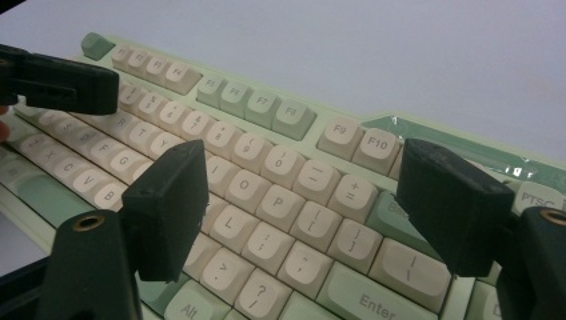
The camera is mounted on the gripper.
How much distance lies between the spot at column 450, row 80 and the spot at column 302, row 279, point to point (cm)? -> The direct distance between the spot at column 450, row 80 and the spot at column 302, row 279 works out to 17.7 centimeters.
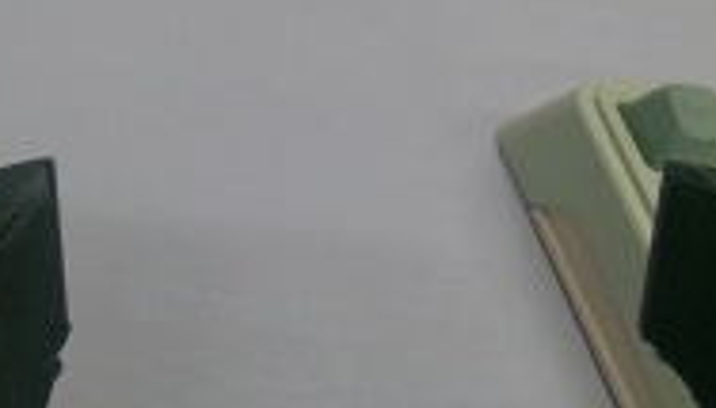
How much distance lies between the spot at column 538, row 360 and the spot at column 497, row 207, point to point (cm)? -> The direct distance between the spot at column 538, row 360 and the spot at column 497, row 207 works out to 4.3 centimeters.
